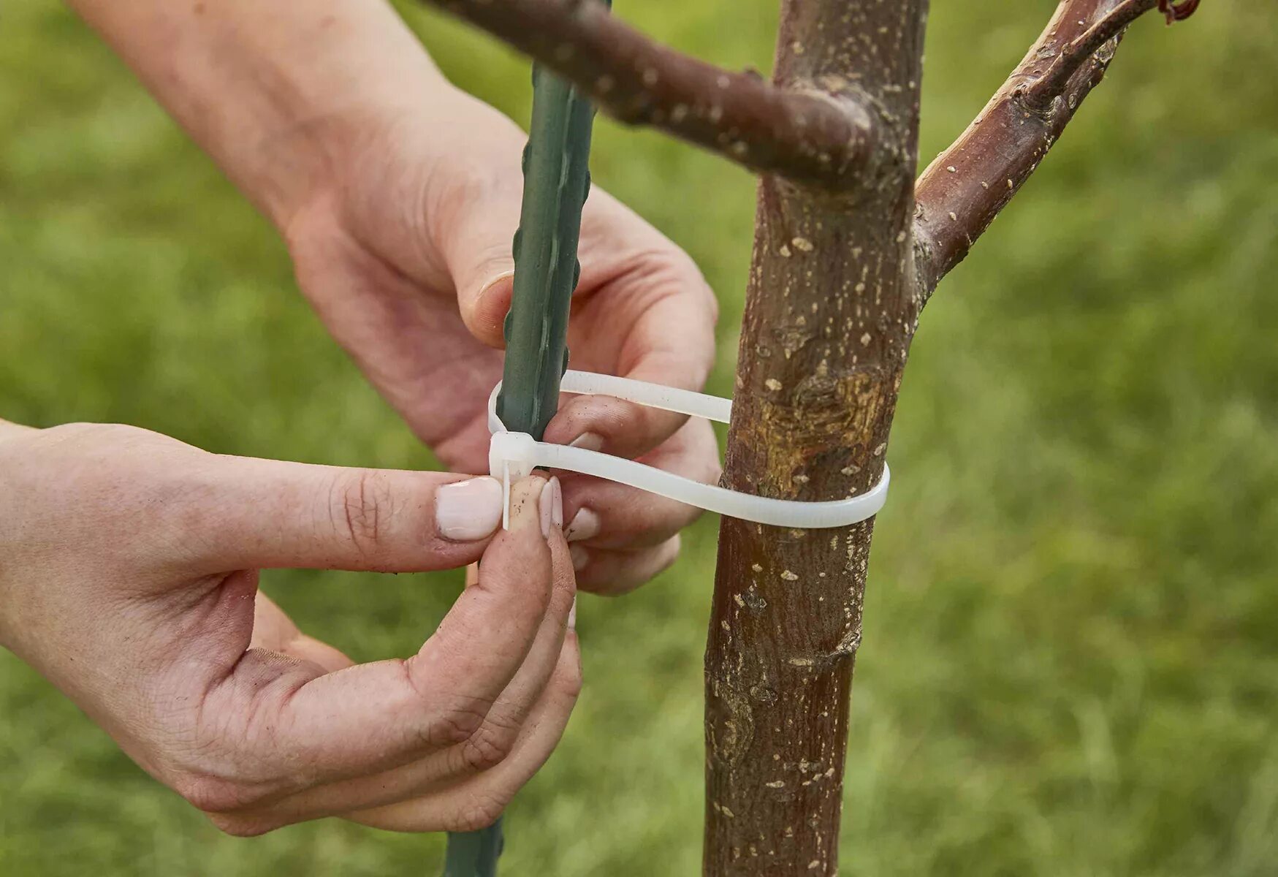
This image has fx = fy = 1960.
Grasp planning: width of the green plastic stake at pixel (546,253) (centimeters)? Leave out the unit.
1.2
What is the distance between the camera and the white cable tie (centimeters)? Leave out the unit.
42.9
At what distance from the camera does the green plastic stake at pixel (546,253) appear (centimeters)? Leave out the unit.
40.5
